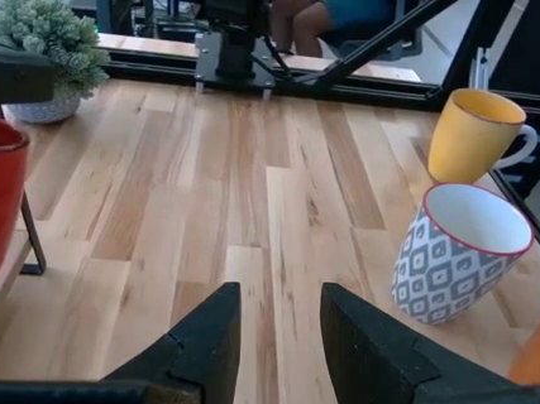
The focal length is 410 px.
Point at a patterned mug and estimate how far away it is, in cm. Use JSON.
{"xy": [441, 291], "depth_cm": 32.8}
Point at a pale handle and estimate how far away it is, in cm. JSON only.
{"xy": [531, 138], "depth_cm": 49.9}
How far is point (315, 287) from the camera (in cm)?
38.4
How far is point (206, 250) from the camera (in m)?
0.40
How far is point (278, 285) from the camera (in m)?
0.38
